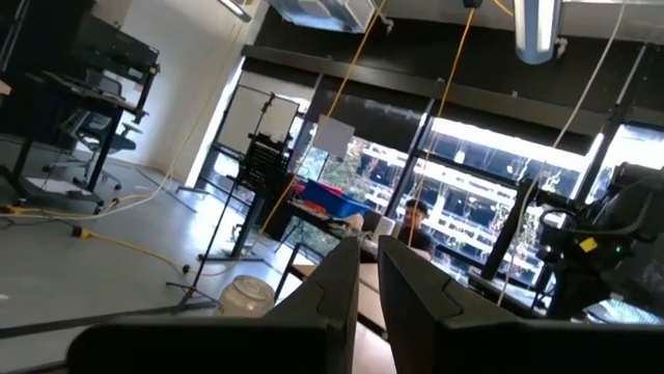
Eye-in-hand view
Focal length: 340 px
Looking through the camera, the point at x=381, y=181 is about 3.77 m away.
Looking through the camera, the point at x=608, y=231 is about 0.49 m away.
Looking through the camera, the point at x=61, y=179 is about 2.99 m away.
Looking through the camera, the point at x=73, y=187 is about 2.92 m away.
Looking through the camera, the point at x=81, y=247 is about 2.25 m away.
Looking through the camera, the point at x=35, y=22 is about 2.58 m away.
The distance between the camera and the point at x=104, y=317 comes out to 1.69 m.
